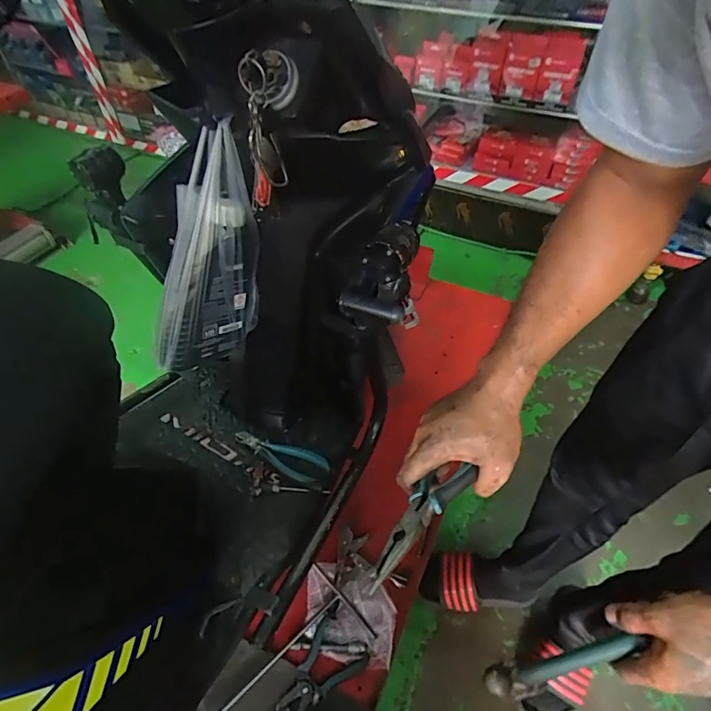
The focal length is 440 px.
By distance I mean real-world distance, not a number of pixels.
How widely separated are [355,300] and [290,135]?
0.620ft

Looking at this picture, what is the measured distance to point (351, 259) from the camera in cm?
67.0

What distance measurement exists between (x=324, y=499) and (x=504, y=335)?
16.65 inches

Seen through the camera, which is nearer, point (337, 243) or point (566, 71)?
point (337, 243)

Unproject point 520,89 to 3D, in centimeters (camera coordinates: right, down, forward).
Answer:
(51.4, -82.7, 136.8)

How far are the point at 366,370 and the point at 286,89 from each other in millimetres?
384

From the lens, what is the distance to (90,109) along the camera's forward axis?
87.39 inches

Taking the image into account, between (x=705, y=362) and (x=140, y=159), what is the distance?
236.7cm

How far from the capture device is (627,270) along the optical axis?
15.27 inches

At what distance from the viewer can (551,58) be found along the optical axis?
4.356ft

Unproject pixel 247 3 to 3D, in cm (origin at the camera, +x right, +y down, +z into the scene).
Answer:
(-9.9, -32.4, 40.6)

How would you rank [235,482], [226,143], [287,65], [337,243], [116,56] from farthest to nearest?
1. [116,56]
2. [235,482]
3. [337,243]
4. [226,143]
5. [287,65]

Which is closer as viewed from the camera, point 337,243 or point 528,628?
point 337,243

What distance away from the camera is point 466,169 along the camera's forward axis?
1.669 meters

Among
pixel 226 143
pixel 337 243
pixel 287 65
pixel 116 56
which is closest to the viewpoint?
pixel 287 65

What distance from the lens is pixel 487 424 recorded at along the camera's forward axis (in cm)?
40.2

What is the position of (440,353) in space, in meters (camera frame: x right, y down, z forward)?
(0.245, -0.006, 1.278)

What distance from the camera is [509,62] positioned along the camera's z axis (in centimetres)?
134.8

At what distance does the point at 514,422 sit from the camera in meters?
0.403

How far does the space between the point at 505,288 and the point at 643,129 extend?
1.459 m

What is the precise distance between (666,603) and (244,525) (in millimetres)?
509

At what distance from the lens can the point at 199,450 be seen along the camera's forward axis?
762 millimetres

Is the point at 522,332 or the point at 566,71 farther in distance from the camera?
the point at 566,71
